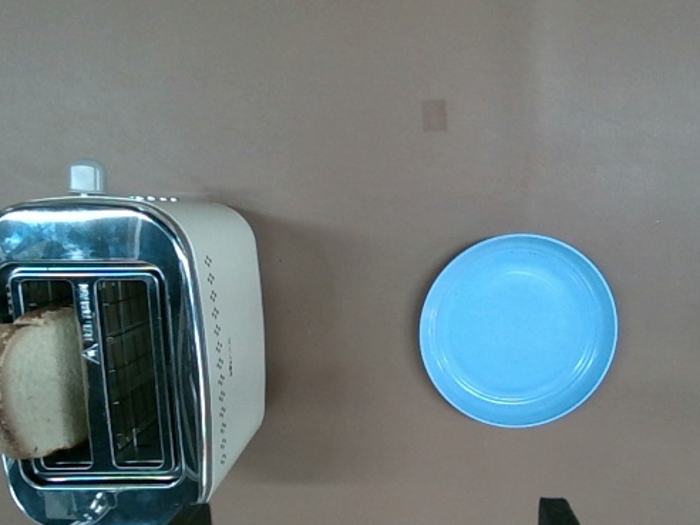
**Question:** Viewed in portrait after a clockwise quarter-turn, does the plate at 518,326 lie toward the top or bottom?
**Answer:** bottom

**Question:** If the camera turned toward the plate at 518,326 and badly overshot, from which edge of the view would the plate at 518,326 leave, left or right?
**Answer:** left

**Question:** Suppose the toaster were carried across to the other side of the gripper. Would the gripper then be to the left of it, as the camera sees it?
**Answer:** yes

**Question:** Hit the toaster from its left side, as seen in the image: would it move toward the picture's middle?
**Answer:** yes

